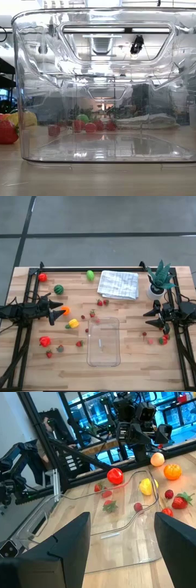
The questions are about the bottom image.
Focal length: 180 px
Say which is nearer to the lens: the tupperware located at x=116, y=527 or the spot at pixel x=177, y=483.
tupperware located at x=116, y=527
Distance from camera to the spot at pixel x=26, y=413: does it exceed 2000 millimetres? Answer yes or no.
No.
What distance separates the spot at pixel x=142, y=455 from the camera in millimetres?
715
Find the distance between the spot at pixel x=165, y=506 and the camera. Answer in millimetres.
413
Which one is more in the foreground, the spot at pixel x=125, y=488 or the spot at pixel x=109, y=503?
spot at pixel x=109, y=503
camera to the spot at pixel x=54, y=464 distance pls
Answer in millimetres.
737
